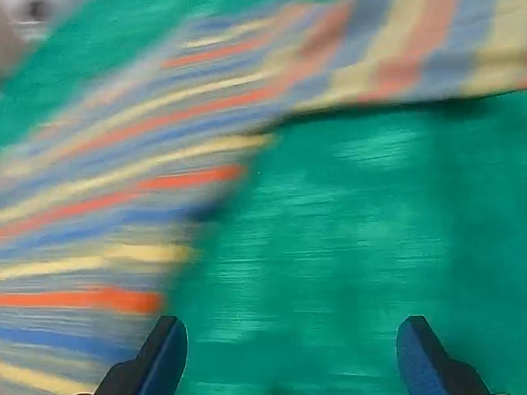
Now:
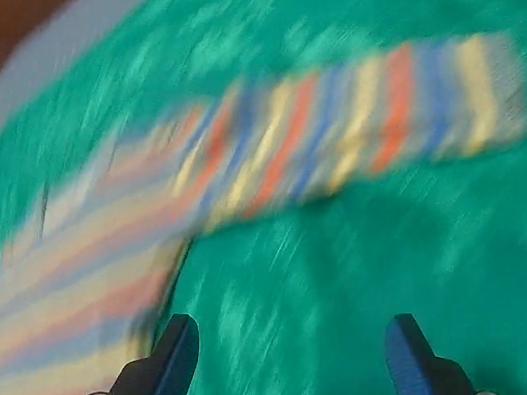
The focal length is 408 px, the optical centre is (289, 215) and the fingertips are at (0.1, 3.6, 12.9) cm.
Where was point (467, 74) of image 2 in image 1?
out of view
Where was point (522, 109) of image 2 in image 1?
out of view
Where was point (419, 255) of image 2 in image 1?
out of view
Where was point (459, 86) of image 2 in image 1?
out of view
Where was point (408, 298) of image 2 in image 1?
out of view
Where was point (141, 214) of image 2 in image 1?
[218, 93]
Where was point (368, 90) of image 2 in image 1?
[518, 14]
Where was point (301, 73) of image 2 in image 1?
out of view
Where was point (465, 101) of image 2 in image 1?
out of view
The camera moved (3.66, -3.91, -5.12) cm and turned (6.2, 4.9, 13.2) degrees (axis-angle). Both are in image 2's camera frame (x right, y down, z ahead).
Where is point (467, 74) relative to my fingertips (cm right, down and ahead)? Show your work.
In image 1: out of view, so can't triangulate
Estimated depth: about 23.5 cm
Right of the camera: about 11.5 cm
Down from the camera: about -9.1 cm
Offset = (right, down, depth) - fingertips = (11.5, -9.1, 23.5) - (0.1, 3.6, 12.9) = (11.4, -12.7, 10.6) cm
Is that point where the fingertips would close? no
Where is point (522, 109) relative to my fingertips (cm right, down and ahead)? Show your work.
In image 1: out of view, so can't triangulate
Estimated depth: about 20.1 cm
Right of the camera: about 13.4 cm
Down from the camera: about -6.1 cm
Offset = (right, down, depth) - fingertips = (13.4, -6.1, 20.1) - (0.1, 3.6, 12.9) = (13.3, -9.7, 7.2) cm
Is that point where the fingertips would close? no
